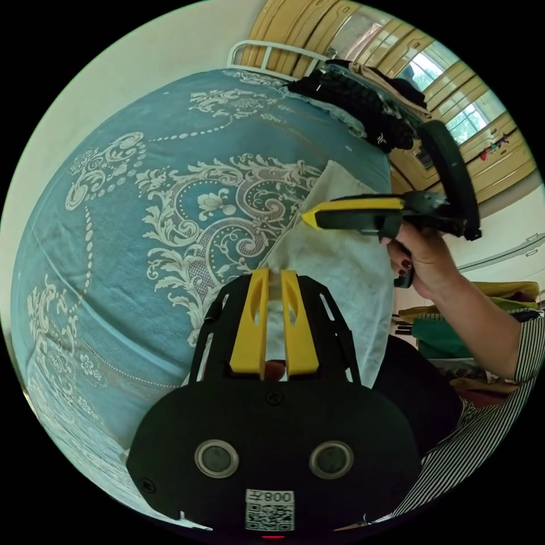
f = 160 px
**Question:** How far off is the spot at (177, 376) from whoever took this picture (cm)?
**Answer:** 19.1 cm

**Question:** Which one is deeper in the image, the spot at (273, 227) or the spot at (175, 300)?
**Answer:** the spot at (273, 227)

**Question:** Taking depth into account, what's the distance between the spot at (195, 159) and the spot at (271, 167) (cm)?
**Answer:** 16.6 cm

**Question:** What's the camera depth reading for the spot at (267, 229) (cm)?
**Answer:** 27.0 cm

**Question:** Can you tell how far the spot at (195, 159) is from the camera (cm)?
**Answer:** 25.9 cm

